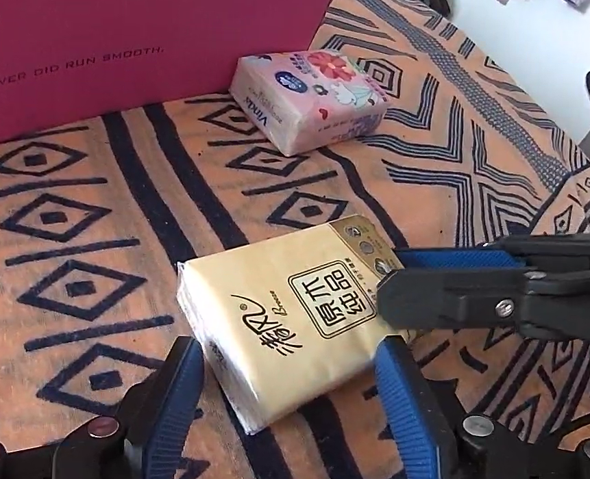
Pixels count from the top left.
yellow tissue pack in frame:
yes
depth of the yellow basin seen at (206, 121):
not in the image
the tall pink box seen at (14, 16) observed depth:
10.8 centimeters
closest to lens, the surface at (308, 282) or the pink flowered tissue pack:
the surface at (308, 282)
